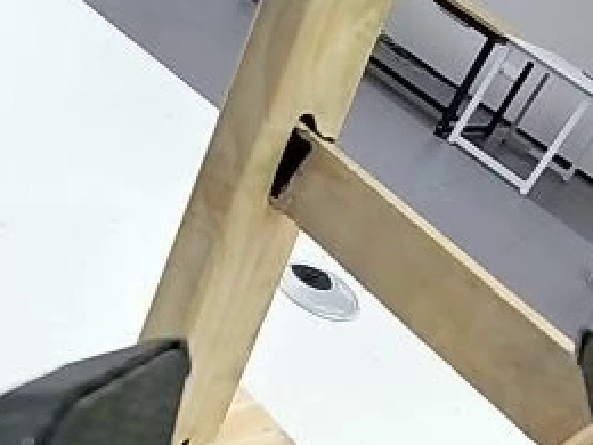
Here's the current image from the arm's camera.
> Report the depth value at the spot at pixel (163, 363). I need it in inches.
3.7
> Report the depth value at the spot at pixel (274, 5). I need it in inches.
7.0
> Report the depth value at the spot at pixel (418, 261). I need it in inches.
6.7
